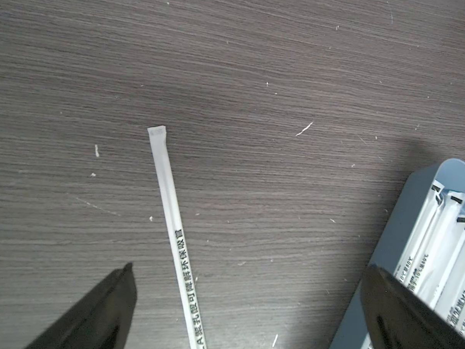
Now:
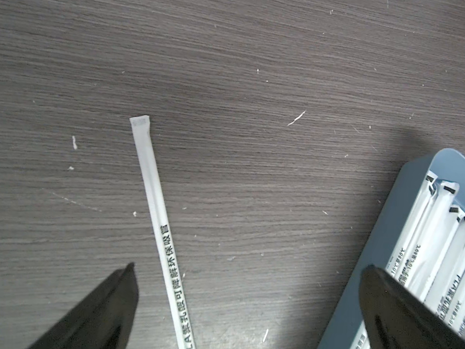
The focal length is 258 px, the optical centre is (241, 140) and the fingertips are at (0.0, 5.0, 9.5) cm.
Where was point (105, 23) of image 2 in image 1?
[126, 41]
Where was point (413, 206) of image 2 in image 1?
[420, 216]
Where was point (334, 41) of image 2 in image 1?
[340, 56]
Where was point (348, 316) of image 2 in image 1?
[356, 323]
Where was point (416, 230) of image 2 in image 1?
[424, 239]
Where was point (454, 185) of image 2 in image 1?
[460, 195]
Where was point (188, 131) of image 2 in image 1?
[201, 141]
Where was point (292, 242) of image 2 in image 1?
[301, 249]
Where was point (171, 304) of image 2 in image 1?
[185, 306]
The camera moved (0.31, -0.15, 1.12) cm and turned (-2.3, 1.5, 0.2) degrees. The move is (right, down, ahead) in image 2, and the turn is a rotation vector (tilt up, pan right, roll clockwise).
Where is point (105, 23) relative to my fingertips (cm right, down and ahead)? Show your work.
Same point in image 1: (126, 41)
Lens distortion: small
Without the rotation = (126, 41) rotated by (2.3, -1.5, -0.2) degrees = (115, 28)
Shift in x = 115 - 105 = 10 px
Pixels from centre = 115 - 241 = -126 px
Depth = (focal length × move right - pixels from centre × move ahead) / shift = (258 × 0.31 - (-126) × 1.12) / 10 = (79.98 - (-141.12)) / 10 = 221.1 / 10 = 22.1 cm
Right of the camera ≈ -11.8 cm
Down from the camera ≈ -9.4 cm
Offset = (right, down, depth) - fingertips = (-11.8, -9.4, 22.1) - (0.0, 5.0, 9.5) = (-11.8, -14.4, 12.6) cm
Is that point where the fingertips would close? no
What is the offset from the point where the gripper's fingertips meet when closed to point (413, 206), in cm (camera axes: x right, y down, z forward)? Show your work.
Same point in image 1: (420, 216)
Lens distortion: small
Without the rotation = (420, 216) rotated by (2.3, -1.5, -0.2) degrees = (409, 203)
Shift in x = 409 - 413 = -4 px, too small to triangulate
Depth by eye ≈ 21.6 cm
Right of the camera ≈ 14.4 cm
Down from the camera ≈ 5.2 cm
Offset = (right, down, depth) - fingertips = (14.4, 5.2, 21.6) - (0.0, 5.0, 9.5) = (14.4, 0.2, 12.1) cm
Is that point where the fingertips would close? no
